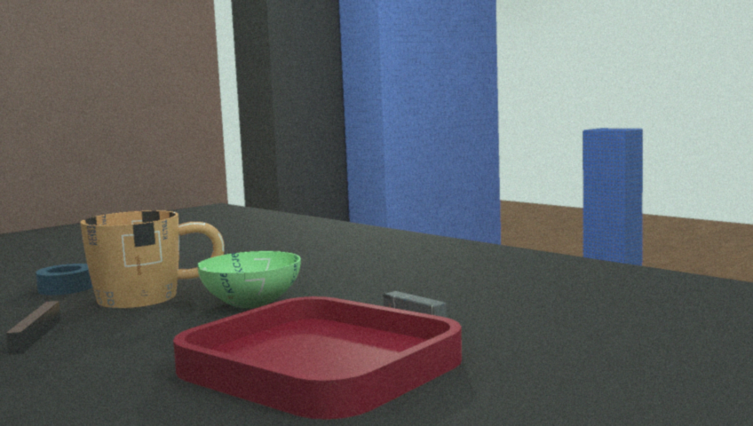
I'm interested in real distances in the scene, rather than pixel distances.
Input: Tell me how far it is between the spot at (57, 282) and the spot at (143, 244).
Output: 12.6 centimetres
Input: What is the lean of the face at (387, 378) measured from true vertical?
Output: 0 degrees
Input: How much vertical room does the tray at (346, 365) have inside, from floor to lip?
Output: 1.6 centimetres
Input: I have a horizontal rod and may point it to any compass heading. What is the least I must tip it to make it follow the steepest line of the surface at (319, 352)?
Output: 0 degrees
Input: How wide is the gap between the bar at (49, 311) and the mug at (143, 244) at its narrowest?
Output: 4.3 centimetres
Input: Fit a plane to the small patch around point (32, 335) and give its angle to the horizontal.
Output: 90 degrees
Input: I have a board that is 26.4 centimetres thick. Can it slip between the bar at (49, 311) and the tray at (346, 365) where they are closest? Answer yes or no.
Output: no
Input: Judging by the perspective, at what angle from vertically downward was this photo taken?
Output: 81 degrees
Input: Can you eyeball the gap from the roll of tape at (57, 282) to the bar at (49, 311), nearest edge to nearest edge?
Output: 9.5 centimetres
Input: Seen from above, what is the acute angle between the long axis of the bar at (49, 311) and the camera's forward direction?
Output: 3 degrees
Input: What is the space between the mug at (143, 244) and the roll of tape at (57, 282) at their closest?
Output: 3.3 centimetres
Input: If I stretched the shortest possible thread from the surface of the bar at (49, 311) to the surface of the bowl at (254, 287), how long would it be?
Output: 11.5 centimetres
